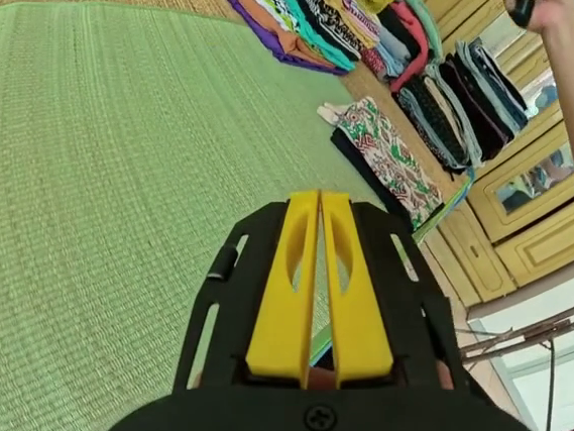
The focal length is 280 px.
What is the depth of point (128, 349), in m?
0.26
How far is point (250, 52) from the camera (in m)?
0.77
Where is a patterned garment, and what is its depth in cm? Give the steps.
Position in the image: (372, 133)
Opposite edges: (351, 106), (431, 215)
Size in the image = √((431 - 351)² + (215 - 106)²) = 135 px
Actual size ≈ 42.2 cm
Distance from the camera = focal length × actual size / size in the image = 280 × 42.2 / 135 = 87.5 cm
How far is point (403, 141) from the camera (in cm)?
111.6
